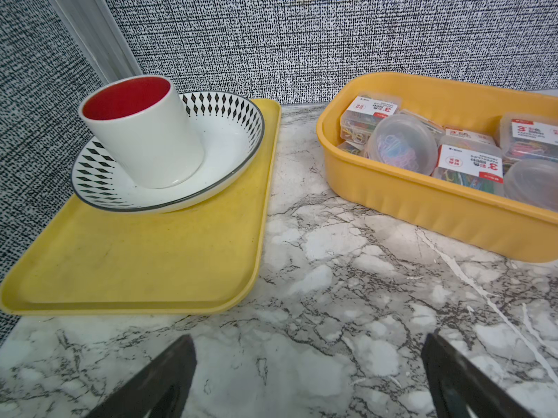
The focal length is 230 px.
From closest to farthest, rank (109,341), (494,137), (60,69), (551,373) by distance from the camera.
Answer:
(551,373), (109,341), (494,137), (60,69)

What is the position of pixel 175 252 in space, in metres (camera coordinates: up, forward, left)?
(-0.038, 0.226, 0.093)

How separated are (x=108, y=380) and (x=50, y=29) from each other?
0.377 metres

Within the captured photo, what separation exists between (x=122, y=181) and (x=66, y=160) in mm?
111

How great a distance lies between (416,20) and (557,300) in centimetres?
35.5

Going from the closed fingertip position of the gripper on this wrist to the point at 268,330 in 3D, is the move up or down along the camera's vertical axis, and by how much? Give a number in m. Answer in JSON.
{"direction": "down", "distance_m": 0.033}

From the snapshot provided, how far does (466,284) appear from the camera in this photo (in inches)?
6.74

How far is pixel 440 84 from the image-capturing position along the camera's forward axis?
244 mm

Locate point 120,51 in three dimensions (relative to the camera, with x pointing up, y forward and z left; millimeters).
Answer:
(214, 373, 226)

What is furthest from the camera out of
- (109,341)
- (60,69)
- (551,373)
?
(60,69)

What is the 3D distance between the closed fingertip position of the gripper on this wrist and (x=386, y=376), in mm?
95

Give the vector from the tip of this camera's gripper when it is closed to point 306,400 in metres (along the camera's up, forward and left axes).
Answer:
(-0.063, 0.052, -0.007)

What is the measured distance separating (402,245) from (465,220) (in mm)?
53

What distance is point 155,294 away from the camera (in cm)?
20.4

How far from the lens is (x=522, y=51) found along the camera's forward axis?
315 millimetres

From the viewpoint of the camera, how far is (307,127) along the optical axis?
32.9 cm

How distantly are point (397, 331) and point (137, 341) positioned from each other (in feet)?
0.631

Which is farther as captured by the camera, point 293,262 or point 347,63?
point 347,63

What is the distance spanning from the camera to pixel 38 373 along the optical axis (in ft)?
0.609

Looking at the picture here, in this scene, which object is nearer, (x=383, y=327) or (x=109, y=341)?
(x=383, y=327)

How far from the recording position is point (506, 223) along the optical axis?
14.9 cm

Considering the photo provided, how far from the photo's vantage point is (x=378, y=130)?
0.200m

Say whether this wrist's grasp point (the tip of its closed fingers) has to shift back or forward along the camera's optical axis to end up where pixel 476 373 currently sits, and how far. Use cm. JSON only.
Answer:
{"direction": "back", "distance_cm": 3.5}

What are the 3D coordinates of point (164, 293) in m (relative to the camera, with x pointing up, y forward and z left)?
(-0.065, 0.204, 0.092)

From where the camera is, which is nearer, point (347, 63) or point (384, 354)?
point (384, 354)

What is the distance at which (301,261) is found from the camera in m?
0.205
